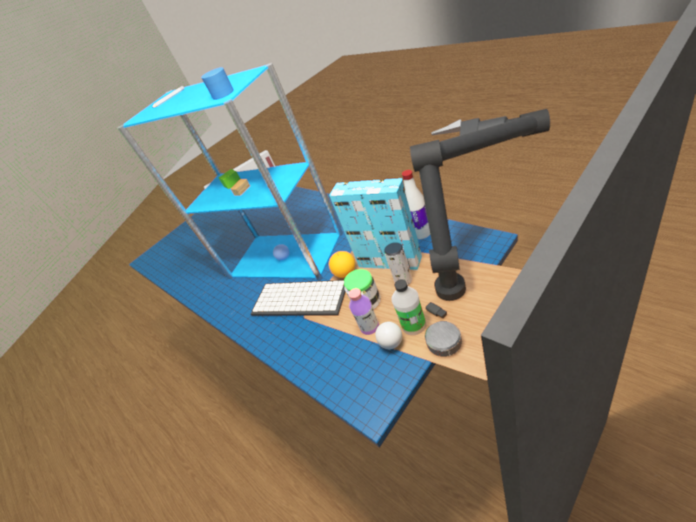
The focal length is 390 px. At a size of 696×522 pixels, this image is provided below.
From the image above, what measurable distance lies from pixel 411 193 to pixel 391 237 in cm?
15.9

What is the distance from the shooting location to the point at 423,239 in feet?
4.08

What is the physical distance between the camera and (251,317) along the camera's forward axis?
123.0 cm

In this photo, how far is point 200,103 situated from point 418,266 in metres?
0.73

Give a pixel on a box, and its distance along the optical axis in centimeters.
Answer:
(376, 220), 106.5 centimeters

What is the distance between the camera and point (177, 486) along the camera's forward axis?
1861mm

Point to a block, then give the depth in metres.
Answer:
(240, 187), 1.188 metres

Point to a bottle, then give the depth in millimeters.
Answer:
[416, 205], 1163 millimeters

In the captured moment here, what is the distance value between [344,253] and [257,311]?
0.33m

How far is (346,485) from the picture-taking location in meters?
1.63

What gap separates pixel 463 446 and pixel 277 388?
3.230ft

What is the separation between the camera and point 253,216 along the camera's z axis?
1696 millimetres

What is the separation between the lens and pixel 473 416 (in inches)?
65.75

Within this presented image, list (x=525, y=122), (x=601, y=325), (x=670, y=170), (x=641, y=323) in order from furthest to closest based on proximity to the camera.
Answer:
(x=641, y=323) → (x=525, y=122) → (x=670, y=170) → (x=601, y=325)

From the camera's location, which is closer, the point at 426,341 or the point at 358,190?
the point at 426,341

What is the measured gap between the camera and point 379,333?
95.3 centimetres

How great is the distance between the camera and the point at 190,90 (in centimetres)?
109.4

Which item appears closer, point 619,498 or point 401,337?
point 401,337

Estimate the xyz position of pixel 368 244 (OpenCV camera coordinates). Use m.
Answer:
(0.060, -0.047, 1.147)

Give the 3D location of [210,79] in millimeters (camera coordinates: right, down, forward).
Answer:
(-314, -416, 891)
